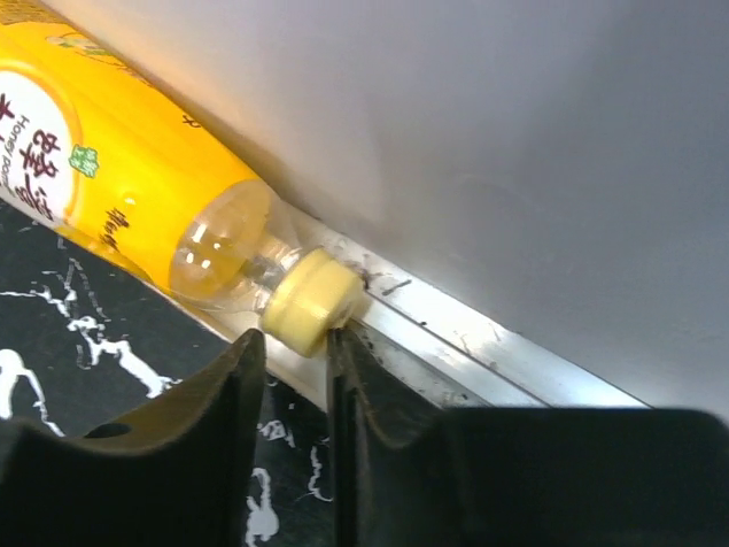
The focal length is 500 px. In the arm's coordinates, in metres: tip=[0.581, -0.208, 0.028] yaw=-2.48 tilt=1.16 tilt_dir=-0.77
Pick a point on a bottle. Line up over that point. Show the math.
Bottle: at (21, 102)
Where the gripper would land: (293, 338)
Offset right in the image ≈ -0.072 m
Offset up in the image ≈ 0.069 m
Image right, in the arm's axes = (cos(yaw), sin(yaw)) = (cos(-2.48), sin(-2.48)) = (-0.789, -0.614)
Image up, in the arm's axes = (-sin(yaw), cos(yaw)) = (0.614, -0.789)
Move = offset right × image right + offset up × image up = -0.072 × (-0.789, -0.614) + 0.069 × (0.614, -0.789) = (0.099, -0.010) m
New position = tip + move = (0.581, -0.208) + (0.099, -0.010) = (0.680, -0.218) m
Distance to move = √(0.099² + (-0.010)²) = 0.100 m
Lined up before the move (within 0.02 m)? 0.100 ≥ 0.02, so no
